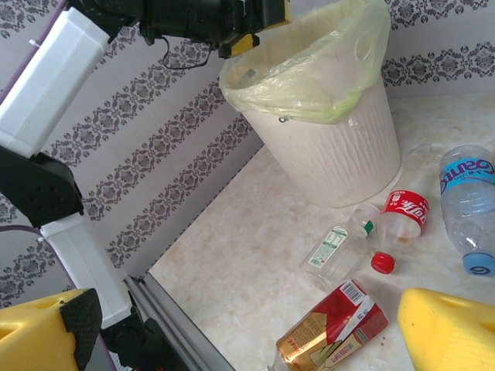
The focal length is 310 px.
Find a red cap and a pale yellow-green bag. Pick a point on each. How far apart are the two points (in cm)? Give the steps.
Red cap: pixel (382, 262), depth ≈ 42.5 cm
Pale yellow-green bag: pixel (308, 73), depth ≈ 40.7 cm
Offset across the image ≈ 27.9 cm
Depth offset = 42.5 - 40.7 = 1.8 cm
Total distance = sqrt(offset across the image^2 + depth offset^2) = sqrt(27.9^2 + 1.8^2) = 28.0 cm
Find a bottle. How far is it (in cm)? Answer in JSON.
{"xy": [466, 168], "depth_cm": 42.4}
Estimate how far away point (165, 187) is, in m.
0.861
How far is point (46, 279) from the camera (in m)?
0.720
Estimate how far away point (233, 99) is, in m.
0.494
